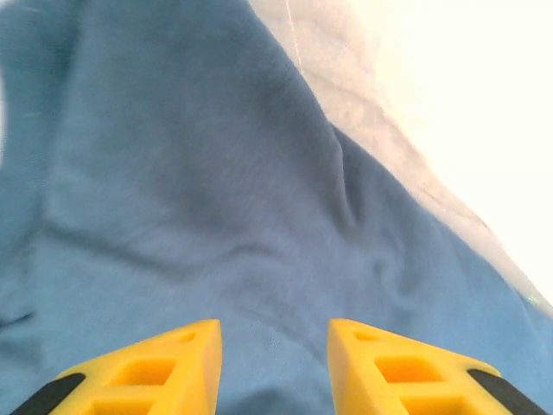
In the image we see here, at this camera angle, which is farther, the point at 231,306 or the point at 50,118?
the point at 231,306

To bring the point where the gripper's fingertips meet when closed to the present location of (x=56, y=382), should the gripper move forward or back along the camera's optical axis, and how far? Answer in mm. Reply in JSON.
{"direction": "back", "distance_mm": 32}

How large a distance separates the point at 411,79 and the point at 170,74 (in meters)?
0.082

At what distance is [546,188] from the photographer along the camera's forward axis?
0.146 meters

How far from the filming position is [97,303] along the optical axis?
0.131 m

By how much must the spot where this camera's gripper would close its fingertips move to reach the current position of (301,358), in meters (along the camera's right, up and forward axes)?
(0.013, -0.033, 0.060)

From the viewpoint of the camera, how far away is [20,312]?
0.129 m

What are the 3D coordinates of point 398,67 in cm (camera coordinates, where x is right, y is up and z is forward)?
(4.4, 4.9, 11.6)

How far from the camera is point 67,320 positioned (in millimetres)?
133

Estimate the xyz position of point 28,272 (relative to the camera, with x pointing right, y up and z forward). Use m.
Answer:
(-0.089, -0.024, 0.123)

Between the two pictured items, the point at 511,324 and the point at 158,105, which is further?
the point at 511,324

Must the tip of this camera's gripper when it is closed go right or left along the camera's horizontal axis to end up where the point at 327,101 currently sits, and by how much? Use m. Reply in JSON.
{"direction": "right", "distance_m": 0.019}

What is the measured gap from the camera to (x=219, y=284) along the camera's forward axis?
5.27 inches

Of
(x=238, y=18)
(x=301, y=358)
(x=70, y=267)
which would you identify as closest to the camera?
(x=238, y=18)

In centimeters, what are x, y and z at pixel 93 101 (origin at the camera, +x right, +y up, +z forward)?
(-5.5, 3.3, 10.5)

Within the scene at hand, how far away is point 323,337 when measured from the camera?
0.152m

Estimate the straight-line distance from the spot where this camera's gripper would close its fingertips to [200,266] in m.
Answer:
0.049

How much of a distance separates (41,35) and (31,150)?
35 mm

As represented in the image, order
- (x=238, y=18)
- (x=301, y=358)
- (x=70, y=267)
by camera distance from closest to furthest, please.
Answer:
(x=238, y=18)
(x=70, y=267)
(x=301, y=358)

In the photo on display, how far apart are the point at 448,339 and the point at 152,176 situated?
0.514 feet

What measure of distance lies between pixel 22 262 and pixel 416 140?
0.498 ft

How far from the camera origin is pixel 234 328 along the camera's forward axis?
0.140 m

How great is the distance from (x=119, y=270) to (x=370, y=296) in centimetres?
10.5

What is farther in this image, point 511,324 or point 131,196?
point 511,324

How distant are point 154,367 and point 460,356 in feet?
0.208

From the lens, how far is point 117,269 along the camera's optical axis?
0.419ft

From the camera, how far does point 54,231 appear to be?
11.9 centimetres
